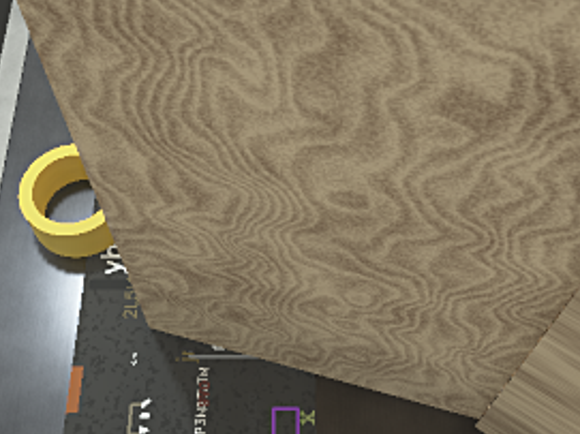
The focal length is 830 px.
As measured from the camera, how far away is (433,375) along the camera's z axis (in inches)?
26.81

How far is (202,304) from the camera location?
690 mm

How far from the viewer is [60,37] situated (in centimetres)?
40.9

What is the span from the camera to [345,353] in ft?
2.282

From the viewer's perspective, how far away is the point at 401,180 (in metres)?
0.436

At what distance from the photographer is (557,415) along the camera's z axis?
61.8cm

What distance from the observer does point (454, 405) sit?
731mm

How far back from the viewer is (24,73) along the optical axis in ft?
3.032
